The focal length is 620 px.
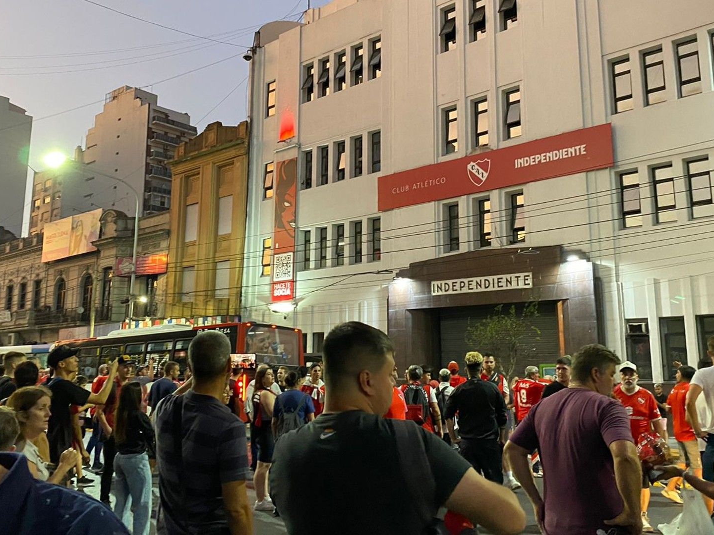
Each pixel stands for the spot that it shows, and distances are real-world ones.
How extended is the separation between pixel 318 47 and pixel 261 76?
418 cm

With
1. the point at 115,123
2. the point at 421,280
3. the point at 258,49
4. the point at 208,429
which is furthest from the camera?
the point at 115,123

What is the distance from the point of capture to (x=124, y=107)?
5921cm

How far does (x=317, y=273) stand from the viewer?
95.6 feet

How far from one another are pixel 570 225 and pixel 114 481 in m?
18.6

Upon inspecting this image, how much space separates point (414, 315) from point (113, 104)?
48.1 meters

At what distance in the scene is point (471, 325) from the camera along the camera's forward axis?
23606 mm

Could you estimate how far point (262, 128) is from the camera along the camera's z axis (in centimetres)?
3307

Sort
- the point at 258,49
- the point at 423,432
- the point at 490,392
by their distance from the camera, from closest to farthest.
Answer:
the point at 423,432 → the point at 490,392 → the point at 258,49

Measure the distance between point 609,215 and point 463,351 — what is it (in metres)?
7.33

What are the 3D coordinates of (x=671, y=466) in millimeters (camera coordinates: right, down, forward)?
(1761, 1114, 3460)

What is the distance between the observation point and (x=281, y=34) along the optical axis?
3325cm

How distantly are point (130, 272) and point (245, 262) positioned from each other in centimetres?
1007

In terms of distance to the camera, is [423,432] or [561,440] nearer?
[423,432]

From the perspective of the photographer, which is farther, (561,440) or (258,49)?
(258,49)

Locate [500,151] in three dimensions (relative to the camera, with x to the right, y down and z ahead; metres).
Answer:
(5.49, -4.45, 23.71)

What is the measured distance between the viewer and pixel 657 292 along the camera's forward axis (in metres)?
19.9

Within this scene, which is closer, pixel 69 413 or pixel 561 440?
pixel 561 440

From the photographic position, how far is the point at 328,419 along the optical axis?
2.20 m

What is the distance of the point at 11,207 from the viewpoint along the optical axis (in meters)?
77.7

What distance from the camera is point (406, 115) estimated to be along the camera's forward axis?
26811 millimetres

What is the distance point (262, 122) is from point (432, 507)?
32645 millimetres

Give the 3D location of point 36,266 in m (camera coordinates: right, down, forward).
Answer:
(-24.13, -0.09, 47.04)
